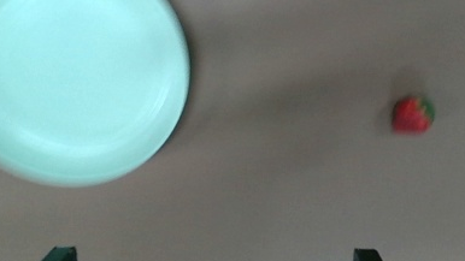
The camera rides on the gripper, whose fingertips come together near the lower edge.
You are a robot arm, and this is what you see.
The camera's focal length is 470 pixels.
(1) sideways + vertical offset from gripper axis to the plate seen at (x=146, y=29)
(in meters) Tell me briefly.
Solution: Go 0.070 m left and 0.086 m up.
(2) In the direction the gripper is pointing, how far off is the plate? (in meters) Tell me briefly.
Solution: 0.217 m or so.
